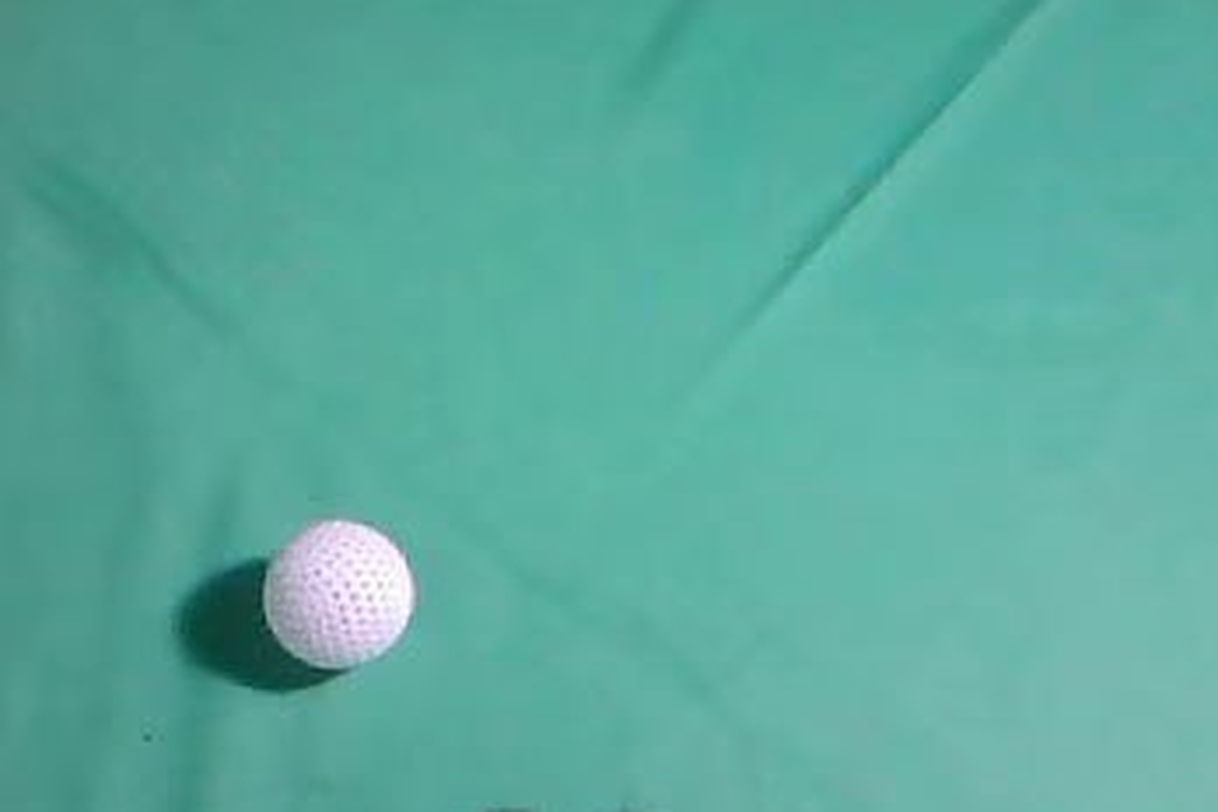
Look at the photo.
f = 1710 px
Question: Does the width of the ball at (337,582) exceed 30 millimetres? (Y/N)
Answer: Y

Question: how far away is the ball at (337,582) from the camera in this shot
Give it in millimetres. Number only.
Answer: 453

